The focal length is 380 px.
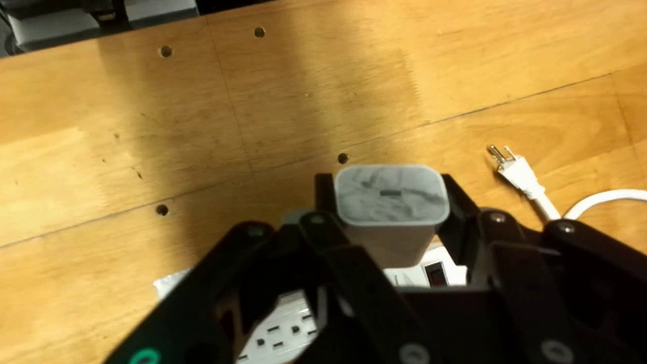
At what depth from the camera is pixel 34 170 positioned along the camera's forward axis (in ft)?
1.006

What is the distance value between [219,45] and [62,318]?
0.835ft

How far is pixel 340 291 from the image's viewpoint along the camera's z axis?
89 millimetres

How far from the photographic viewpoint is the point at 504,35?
35.8 cm

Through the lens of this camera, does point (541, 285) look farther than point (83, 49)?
No

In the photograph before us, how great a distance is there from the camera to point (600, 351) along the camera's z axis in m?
0.087

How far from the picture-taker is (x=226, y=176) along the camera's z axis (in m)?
0.322

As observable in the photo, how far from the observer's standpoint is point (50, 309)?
297 mm

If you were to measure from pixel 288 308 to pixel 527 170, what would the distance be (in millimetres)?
239

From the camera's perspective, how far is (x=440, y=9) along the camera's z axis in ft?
1.166

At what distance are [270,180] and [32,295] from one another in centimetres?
20.4

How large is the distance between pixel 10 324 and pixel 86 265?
0.225 feet

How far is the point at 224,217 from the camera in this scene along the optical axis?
318 millimetres

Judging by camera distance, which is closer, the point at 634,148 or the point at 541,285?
the point at 541,285

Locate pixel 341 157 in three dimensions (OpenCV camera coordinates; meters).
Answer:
(0.016, -0.022, 0.334)

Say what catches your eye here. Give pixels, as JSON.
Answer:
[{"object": "extension cord", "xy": [281, 334]}]

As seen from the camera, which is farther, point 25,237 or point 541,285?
point 25,237

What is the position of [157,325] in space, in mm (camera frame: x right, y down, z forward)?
(-35, 30, 80)
